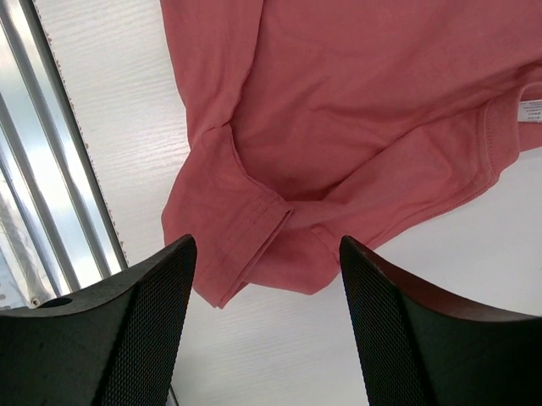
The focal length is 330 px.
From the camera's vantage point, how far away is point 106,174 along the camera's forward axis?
266mm

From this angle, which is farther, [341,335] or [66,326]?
[341,335]

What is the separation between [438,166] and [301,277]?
137 millimetres

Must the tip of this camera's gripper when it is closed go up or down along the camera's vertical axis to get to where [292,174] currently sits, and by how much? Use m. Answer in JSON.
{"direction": "up", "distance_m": 0.041}

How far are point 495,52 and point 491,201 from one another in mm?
123

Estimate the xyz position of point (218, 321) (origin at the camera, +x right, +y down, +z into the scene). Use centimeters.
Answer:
(-4.9, 10.7, 29.6)

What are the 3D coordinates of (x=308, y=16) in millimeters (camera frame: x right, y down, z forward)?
(27, -140, 246)

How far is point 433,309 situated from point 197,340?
269mm

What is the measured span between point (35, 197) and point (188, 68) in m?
0.162

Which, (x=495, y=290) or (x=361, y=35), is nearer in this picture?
(x=361, y=35)

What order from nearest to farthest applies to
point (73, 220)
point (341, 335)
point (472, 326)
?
1. point (472, 326)
2. point (73, 220)
3. point (341, 335)

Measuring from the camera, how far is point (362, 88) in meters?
0.255

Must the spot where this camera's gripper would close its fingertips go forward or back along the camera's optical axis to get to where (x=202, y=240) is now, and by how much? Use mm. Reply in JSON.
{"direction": "forward", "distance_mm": 96}

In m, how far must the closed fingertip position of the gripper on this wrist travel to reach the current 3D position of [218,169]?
0.110

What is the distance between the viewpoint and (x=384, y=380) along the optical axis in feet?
0.305

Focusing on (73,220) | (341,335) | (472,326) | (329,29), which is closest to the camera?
(472,326)

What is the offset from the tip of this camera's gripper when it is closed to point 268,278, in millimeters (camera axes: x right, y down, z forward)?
(-1, 42, 114)

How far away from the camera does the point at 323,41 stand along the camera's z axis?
25.0cm

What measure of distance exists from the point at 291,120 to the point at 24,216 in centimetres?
23.0

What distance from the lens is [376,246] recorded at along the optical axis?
28.3 cm

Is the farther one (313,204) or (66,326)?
(313,204)

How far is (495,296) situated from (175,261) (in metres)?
0.316

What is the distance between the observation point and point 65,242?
0.900 feet

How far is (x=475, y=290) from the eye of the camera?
305 millimetres

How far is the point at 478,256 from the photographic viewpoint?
0.299 metres

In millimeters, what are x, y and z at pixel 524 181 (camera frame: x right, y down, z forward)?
(222, -19, 288)

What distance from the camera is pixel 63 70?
250 millimetres
